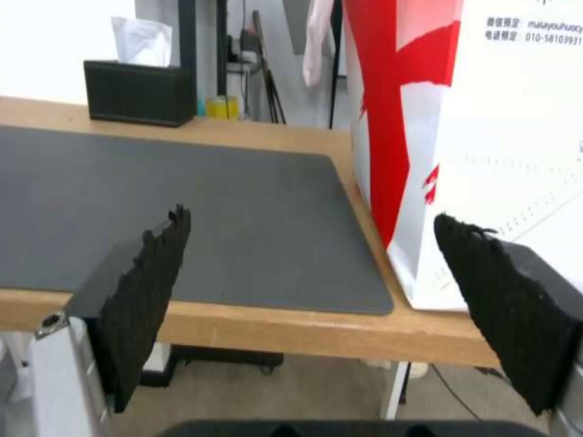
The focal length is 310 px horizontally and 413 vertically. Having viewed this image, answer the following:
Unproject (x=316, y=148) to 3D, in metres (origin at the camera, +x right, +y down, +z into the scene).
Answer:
(0.053, -0.111, 0.644)

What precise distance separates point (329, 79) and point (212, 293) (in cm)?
284.0

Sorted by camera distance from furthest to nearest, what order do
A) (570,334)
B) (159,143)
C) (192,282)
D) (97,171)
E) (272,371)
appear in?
(272,371) > (159,143) > (97,171) > (192,282) > (570,334)

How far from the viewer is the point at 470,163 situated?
0.205 metres

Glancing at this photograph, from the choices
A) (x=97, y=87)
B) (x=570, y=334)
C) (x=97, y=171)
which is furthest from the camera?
(x=97, y=87)

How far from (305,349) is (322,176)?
29.3 cm

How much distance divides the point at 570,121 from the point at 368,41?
148 millimetres

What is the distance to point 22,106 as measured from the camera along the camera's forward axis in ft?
2.327

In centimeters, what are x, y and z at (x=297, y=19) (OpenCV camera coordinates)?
(3.5, -94.0, 191.7)

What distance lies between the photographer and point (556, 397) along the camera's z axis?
0.258 feet

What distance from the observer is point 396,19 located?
22.5 cm

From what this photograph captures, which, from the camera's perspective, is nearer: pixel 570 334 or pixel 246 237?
pixel 570 334

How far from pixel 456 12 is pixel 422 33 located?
2.3 centimetres

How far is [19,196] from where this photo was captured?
35.1 centimetres

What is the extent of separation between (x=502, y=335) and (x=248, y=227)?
0.863 feet

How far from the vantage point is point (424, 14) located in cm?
20.3

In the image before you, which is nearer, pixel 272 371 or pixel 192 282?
pixel 192 282

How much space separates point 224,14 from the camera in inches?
53.28

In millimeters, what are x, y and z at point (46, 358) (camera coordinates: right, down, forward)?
(-53, 23, 66)

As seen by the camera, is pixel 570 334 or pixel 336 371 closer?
pixel 570 334

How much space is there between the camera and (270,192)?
0.415 meters

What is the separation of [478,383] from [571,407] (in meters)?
1.460

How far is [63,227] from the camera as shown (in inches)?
12.06
